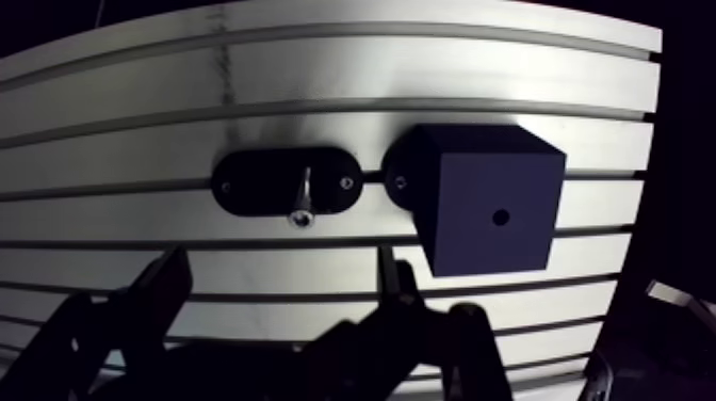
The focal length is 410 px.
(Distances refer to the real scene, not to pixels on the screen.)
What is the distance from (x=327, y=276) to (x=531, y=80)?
0.686ft

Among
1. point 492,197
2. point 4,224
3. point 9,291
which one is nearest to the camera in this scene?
point 492,197

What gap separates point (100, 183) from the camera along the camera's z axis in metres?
0.276

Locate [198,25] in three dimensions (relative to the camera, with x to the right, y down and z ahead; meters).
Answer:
(-0.102, -0.122, 0.234)

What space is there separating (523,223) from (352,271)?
0.140 metres

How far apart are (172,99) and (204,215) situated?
0.292 ft

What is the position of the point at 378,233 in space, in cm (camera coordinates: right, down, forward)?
(1.8, 1.6, 29.7)

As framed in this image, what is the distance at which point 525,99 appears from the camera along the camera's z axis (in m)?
0.259

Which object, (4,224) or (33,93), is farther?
(4,224)

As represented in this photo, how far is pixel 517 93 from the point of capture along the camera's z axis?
0.257 meters

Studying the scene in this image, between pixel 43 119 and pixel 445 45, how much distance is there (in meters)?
0.311

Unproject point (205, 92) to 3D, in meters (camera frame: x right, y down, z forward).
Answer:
(-0.100, -0.080, 0.253)

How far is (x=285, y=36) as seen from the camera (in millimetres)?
246

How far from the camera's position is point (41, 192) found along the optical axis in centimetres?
28.5

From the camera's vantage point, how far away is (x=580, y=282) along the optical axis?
0.328 metres

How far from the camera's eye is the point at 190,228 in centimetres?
29.4

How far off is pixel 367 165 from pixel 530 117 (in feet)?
0.399

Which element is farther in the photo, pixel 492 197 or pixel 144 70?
pixel 144 70

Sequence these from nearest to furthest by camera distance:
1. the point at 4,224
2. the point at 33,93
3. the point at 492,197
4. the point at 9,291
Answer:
the point at 492,197, the point at 33,93, the point at 4,224, the point at 9,291

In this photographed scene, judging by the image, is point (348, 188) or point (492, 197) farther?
point (348, 188)

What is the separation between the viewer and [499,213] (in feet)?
0.728

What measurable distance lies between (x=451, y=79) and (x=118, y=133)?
239 mm

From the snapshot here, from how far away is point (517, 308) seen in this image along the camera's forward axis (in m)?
0.332
